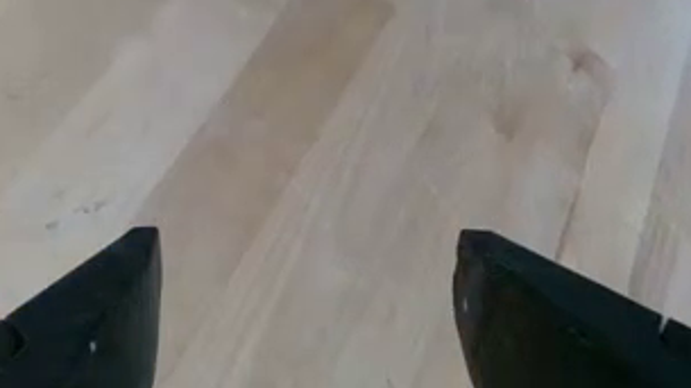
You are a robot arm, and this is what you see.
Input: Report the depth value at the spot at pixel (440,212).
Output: Close to 0.375 m.
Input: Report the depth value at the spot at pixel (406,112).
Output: Close to 0.384 m.
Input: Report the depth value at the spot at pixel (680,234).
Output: Close to 0.460 m.
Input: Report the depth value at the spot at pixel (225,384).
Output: Close to 0.291 m.
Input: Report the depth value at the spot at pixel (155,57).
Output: Close to 0.317 m.
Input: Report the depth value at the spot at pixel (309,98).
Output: Close to 0.355 m.
